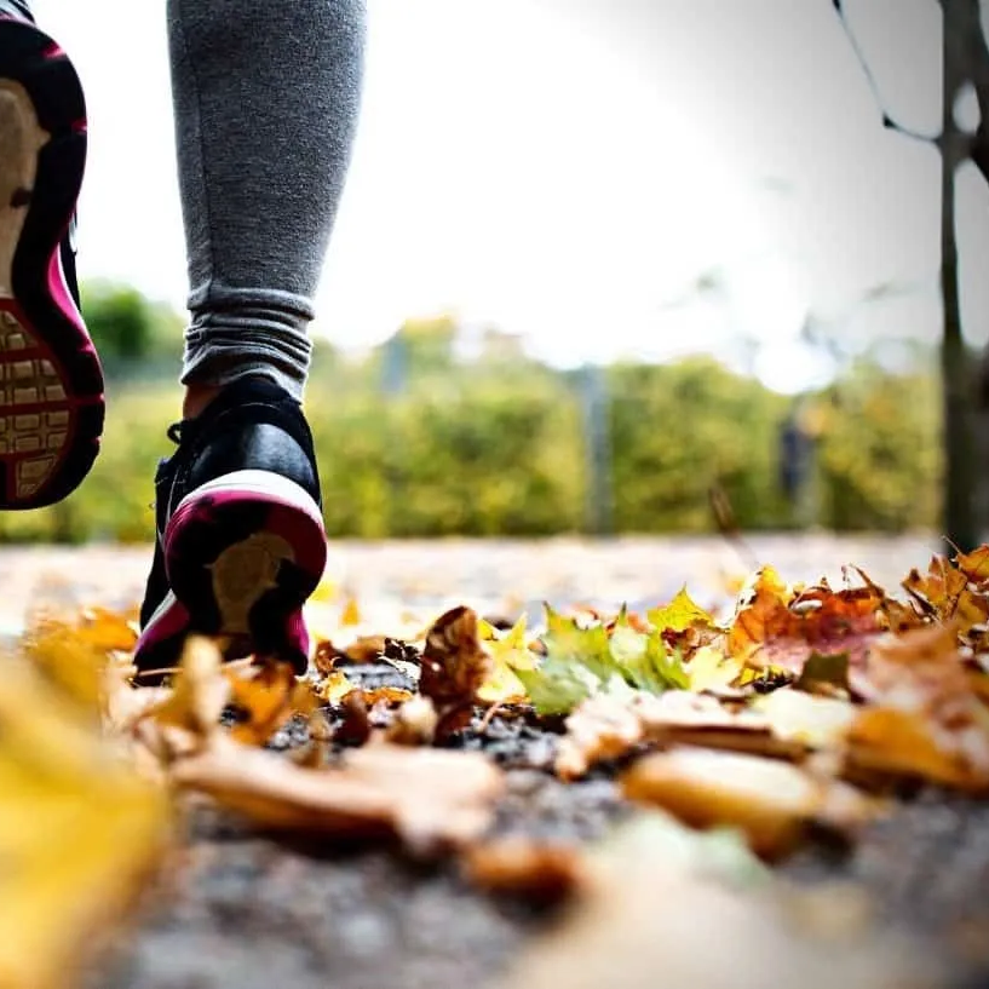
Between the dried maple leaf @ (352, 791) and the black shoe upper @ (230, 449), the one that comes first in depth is the dried maple leaf.
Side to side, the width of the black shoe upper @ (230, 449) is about 9 centimetres.
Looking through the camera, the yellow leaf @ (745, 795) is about 57 centimetres away.
